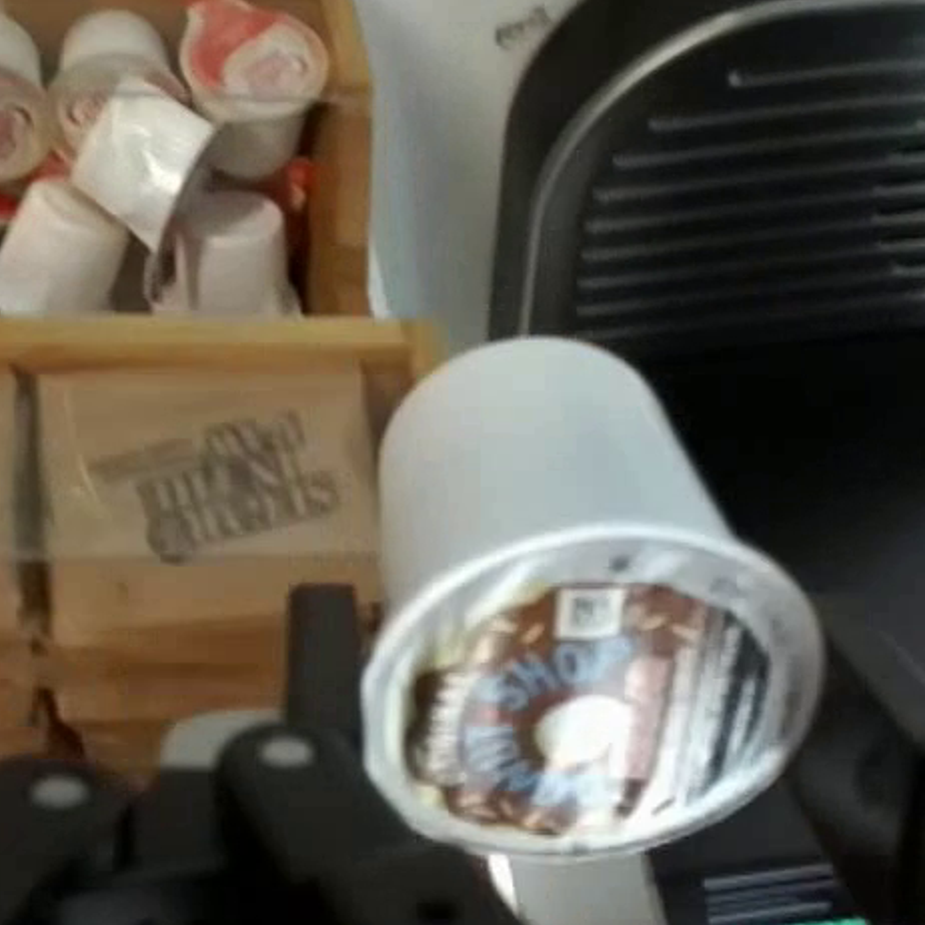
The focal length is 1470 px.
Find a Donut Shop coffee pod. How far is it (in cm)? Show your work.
Pixel: (595, 665)
Edge pixels: (386, 586), (816, 619)
Size in pixels = √((816 − 386)² + (619 − 586)²) = 431 px
Real size ≈ 4.4 cm
Distance from the camera = focal length × real size / size in pixels = 1470 × 4.4 / 431 = 15.0 cm
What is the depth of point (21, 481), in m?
0.269
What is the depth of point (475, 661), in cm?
15.0
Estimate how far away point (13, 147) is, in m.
0.357
